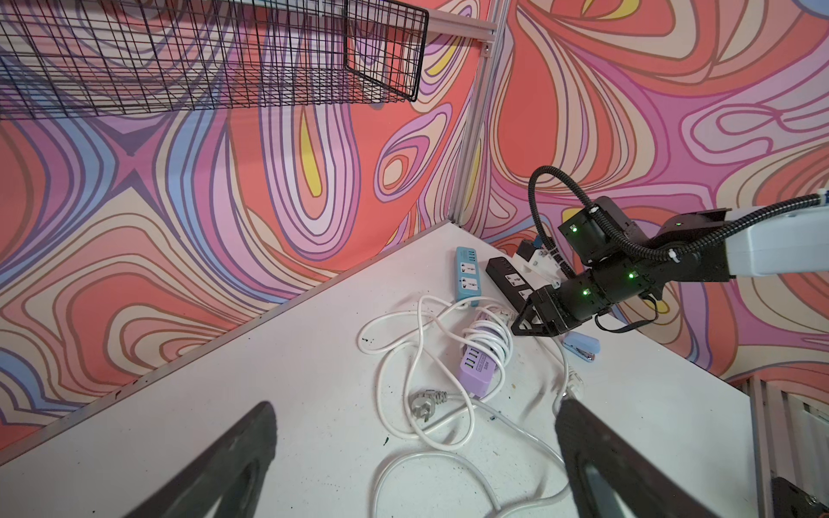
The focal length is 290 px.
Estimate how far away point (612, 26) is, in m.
0.528
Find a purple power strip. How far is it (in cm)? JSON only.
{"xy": [479, 367], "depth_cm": 43.8}
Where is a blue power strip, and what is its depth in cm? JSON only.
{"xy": [467, 286], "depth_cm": 62.6}
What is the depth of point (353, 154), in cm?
56.5
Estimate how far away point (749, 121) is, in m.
0.455
